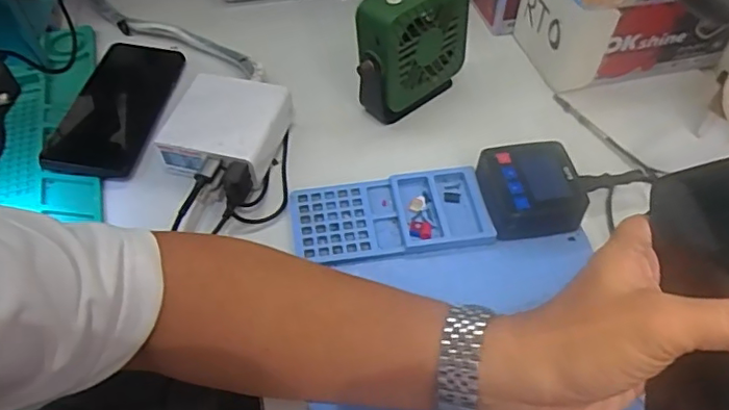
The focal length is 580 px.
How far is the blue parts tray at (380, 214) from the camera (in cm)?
45.0
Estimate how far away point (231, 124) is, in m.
0.467
